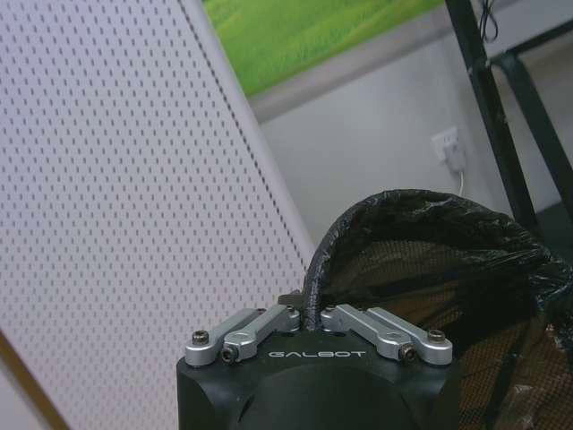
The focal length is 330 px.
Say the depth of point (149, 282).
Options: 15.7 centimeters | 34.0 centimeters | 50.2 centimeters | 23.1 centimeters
50.2 centimeters
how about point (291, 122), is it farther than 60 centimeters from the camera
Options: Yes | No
Yes
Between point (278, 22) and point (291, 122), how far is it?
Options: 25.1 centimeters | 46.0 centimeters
25.1 centimeters
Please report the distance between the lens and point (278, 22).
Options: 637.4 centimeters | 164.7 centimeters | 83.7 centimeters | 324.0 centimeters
83.7 centimeters
